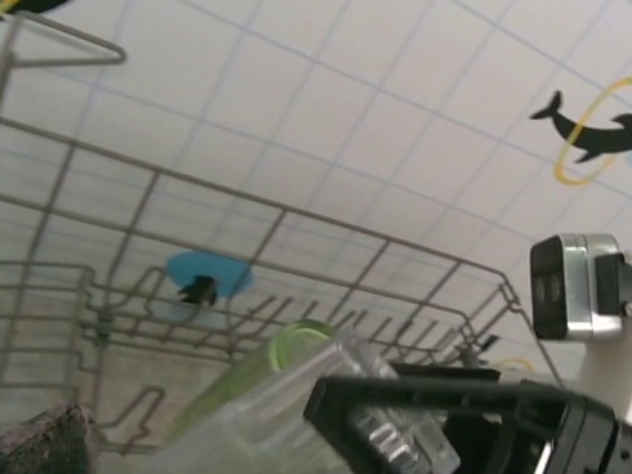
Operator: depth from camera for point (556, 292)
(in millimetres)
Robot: About 226mm from the camera.
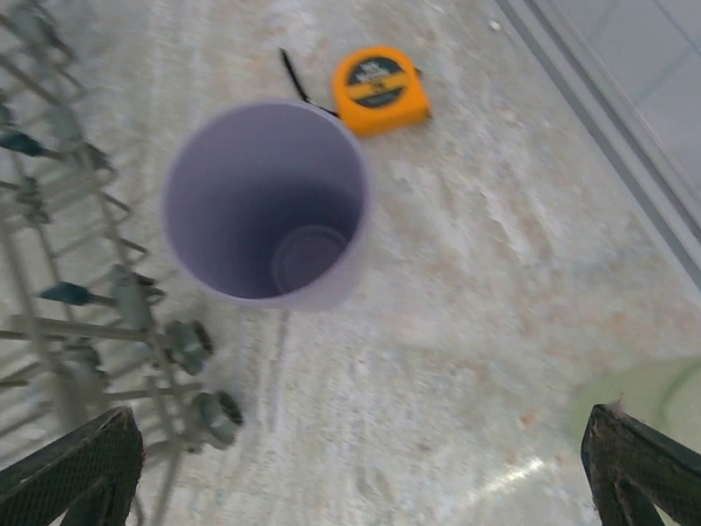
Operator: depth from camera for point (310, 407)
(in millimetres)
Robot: About 285mm from the camera.
